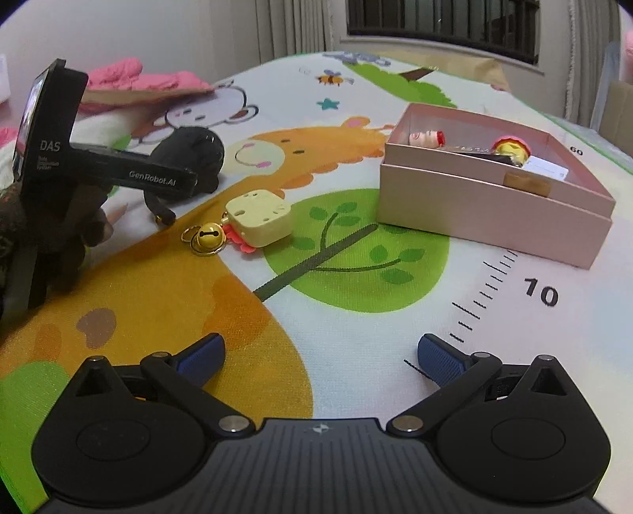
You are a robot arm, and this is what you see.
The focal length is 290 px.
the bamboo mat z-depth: Not in frame.
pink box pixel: (491, 210)
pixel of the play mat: (356, 277)
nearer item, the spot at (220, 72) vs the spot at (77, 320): The spot at (77, 320).
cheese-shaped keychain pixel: (259, 218)
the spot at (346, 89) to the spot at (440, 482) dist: 63.9 cm.
